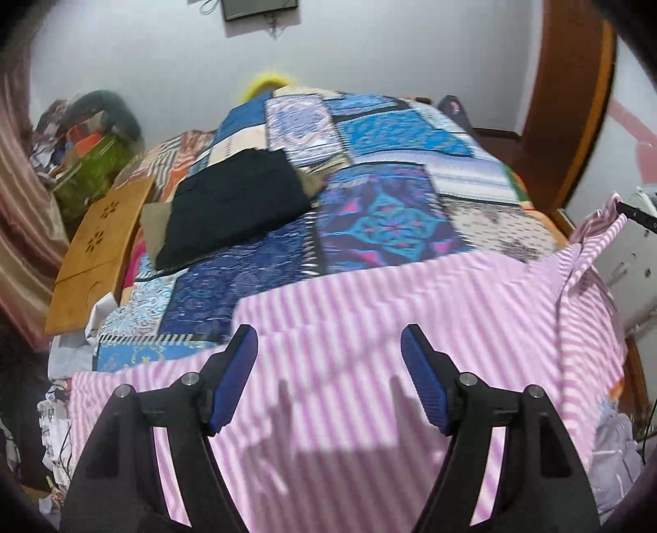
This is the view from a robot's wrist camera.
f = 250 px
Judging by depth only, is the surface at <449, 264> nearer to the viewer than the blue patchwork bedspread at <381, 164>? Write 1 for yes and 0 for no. 1
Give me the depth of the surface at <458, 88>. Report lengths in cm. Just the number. 135.5
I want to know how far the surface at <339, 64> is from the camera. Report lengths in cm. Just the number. 117.3
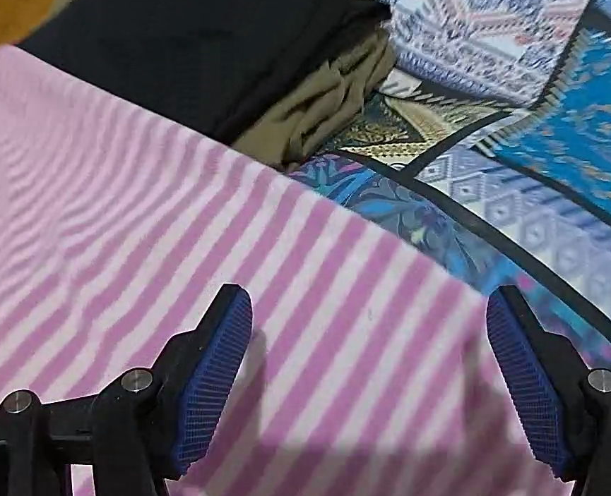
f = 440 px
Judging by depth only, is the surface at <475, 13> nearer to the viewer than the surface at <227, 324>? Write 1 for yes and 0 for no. 0
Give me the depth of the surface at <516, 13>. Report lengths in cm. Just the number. 33.0
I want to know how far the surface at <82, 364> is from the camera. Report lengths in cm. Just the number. 14.5
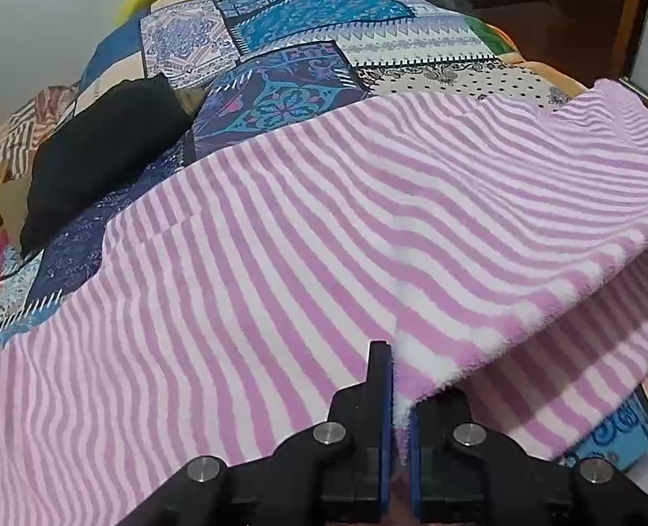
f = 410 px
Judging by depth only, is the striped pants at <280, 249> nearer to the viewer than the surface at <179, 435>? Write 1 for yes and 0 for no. 0
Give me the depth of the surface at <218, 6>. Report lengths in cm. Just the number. 69.9
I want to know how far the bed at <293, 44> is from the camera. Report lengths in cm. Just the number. 46.9
